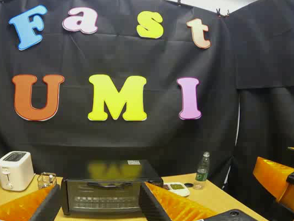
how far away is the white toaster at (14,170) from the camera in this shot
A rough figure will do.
0.52 m, roughly.
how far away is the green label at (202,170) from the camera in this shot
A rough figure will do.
0.77 m, roughly.
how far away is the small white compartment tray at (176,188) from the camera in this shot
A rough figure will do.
0.76 m, roughly.
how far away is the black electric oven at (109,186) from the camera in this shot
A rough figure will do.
0.50 m, roughly.
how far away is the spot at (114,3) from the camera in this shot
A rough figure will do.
1.02 m, roughly.
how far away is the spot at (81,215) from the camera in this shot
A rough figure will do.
0.48 m, roughly.
